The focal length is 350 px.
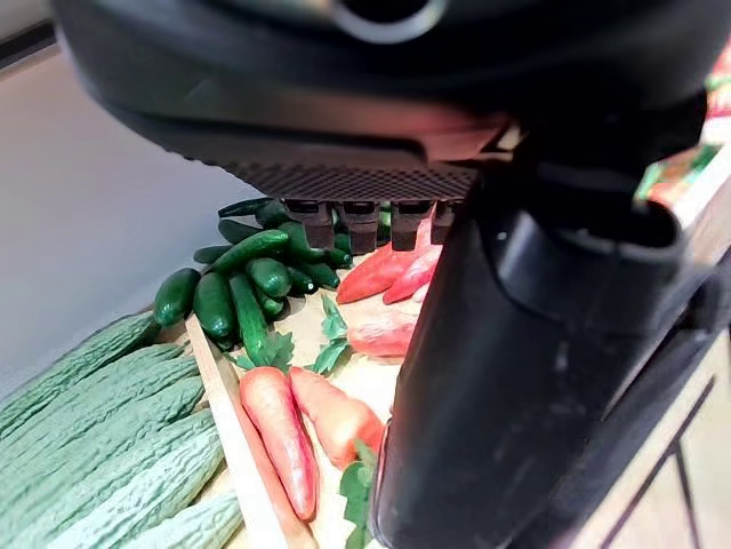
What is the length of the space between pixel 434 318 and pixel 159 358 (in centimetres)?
46.0

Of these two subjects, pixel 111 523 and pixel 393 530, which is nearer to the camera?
pixel 393 530

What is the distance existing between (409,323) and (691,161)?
0.235 m

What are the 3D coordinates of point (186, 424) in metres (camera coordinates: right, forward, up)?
(-0.156, 0.281, -0.109)

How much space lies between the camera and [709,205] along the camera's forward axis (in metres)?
0.194

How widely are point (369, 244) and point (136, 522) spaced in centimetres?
23.1

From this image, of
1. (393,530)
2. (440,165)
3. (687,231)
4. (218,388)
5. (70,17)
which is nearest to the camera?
(70,17)

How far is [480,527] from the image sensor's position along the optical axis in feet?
0.248

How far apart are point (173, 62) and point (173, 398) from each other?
338 mm

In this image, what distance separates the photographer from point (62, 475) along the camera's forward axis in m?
0.290

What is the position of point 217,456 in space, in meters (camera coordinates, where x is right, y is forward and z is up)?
(-0.117, 0.250, -0.120)

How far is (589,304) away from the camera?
4.9cm

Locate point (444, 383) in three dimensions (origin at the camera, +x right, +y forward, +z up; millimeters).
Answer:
(12, 63, -17)

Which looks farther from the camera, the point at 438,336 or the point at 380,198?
the point at 380,198

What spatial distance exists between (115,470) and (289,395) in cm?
14.0

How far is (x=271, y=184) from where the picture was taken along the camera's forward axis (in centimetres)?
8.1

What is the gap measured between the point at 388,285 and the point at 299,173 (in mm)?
315

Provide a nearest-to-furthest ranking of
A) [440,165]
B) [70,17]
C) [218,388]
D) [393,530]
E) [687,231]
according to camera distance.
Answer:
[70,17] < [440,165] < [393,530] < [687,231] < [218,388]

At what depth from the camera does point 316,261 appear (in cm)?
47.1

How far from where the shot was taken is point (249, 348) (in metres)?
0.362

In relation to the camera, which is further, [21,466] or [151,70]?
[21,466]

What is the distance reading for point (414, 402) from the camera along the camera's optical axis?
72mm

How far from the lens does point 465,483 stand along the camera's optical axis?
0.070 m
